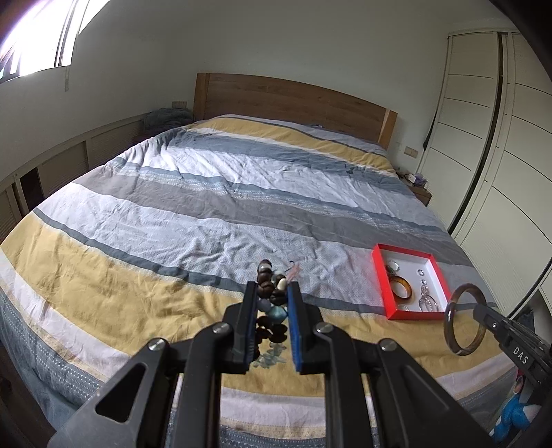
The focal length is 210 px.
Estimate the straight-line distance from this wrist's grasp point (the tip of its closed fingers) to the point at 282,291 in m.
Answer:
0.016

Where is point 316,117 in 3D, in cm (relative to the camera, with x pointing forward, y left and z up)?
(163.2, -37.4, 100.3)

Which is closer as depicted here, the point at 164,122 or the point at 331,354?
the point at 331,354

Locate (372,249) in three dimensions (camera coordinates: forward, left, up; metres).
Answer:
(0.540, -0.274, -0.047)

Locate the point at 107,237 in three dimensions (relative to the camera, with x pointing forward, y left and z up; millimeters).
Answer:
(383, 387, -12)

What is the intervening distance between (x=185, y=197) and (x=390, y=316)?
616mm

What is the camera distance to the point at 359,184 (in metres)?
0.984

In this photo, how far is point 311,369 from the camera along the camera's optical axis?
0.065 metres

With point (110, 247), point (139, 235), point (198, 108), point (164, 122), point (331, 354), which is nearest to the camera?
point (331, 354)

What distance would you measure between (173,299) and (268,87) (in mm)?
1816

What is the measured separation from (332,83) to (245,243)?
1774mm

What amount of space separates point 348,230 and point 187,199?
1.580ft

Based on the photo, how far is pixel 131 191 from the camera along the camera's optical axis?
1.813ft

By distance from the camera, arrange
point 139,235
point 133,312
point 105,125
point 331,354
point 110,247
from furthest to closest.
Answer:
point 105,125 > point 139,235 > point 110,247 > point 133,312 > point 331,354

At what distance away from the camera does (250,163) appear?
35.60 inches

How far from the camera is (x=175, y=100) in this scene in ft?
5.318

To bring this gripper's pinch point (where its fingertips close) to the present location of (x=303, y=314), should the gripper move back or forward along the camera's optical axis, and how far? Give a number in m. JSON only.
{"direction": "back", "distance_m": 0.042}

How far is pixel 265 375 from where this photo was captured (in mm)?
249

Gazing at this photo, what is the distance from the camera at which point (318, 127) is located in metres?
1.579

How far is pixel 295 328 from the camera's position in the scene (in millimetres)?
80

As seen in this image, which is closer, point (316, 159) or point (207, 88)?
point (316, 159)

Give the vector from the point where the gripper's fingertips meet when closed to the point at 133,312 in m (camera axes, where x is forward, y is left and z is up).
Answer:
(0.149, 0.233, -0.099)

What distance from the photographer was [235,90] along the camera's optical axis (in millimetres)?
1543

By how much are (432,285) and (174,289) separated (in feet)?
2.049

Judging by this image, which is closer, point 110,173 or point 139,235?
point 139,235

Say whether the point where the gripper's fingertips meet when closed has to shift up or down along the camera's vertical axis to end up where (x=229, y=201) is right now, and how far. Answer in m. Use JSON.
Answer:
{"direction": "up", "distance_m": 0.125}

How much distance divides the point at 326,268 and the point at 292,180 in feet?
1.581
